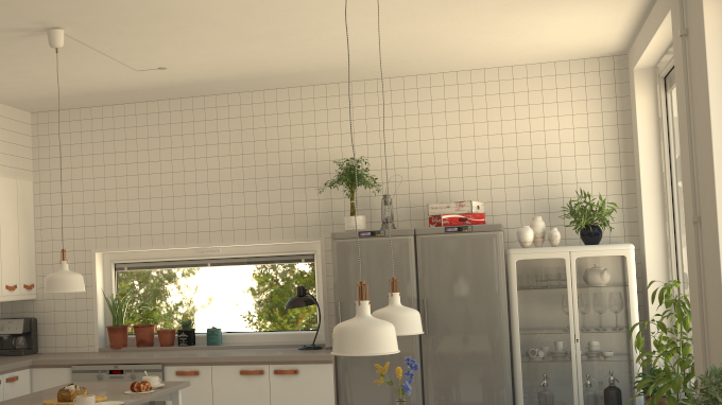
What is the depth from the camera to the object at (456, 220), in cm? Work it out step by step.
Edges: (428, 221), (485, 218)
Actual size parallel to the image plane ≈ 38.9 cm
Size in pixels = sqrt((485 - 428)^2 + (221 - 218)^2) = 57 px
Focal length ≈ 940 px
Distance from the camera = focal length * actual size / size in pixels = 940 * 38.9 / 57 = 641.5 cm
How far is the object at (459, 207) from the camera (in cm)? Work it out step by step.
Edges: (427, 209), (484, 206)
Actual size parallel to the image plane ≈ 39.1 cm
Size in pixels = sqrt((484 - 427)^2 + (209 - 206)^2) = 57 px
Distance from the camera = focal length * actual size / size in pixels = 940 * 39.1 / 57 = 644.8 cm
